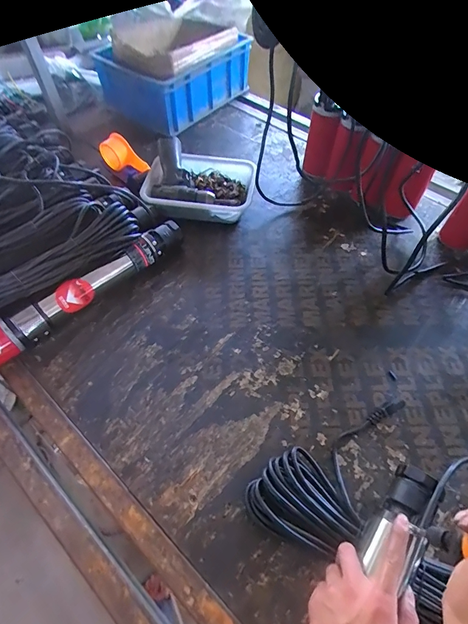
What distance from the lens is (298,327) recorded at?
25.96 inches

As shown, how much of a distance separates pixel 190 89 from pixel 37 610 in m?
1.720

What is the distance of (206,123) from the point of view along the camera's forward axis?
1121 mm

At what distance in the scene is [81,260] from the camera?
0.645 metres

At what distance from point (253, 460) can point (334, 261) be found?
1.450ft

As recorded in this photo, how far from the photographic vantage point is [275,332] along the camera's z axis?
25.83 inches

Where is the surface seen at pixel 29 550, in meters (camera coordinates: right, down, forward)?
(-0.717, 0.834, 1.231)

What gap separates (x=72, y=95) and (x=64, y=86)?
0.104ft

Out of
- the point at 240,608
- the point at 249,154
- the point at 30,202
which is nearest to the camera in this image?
the point at 240,608

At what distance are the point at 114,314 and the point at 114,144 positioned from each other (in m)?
0.492

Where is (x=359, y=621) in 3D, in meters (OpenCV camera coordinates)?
(0.117, 0.289, 0.328)

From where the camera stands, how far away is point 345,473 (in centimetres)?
51.9

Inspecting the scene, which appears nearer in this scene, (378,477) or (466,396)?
(378,477)

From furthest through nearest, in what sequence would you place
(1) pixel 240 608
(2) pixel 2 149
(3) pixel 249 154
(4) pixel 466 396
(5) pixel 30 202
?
(3) pixel 249 154
(2) pixel 2 149
(5) pixel 30 202
(4) pixel 466 396
(1) pixel 240 608

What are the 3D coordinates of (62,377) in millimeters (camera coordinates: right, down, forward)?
(-296, 114, 606)

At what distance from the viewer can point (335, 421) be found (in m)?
0.562

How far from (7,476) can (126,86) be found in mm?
1374

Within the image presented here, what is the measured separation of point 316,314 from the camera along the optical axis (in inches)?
26.46

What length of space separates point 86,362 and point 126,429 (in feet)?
0.491

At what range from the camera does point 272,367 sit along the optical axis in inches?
24.18

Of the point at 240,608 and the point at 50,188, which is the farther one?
the point at 50,188

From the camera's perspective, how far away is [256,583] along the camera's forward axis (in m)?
0.444

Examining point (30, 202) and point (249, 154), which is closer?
point (30, 202)
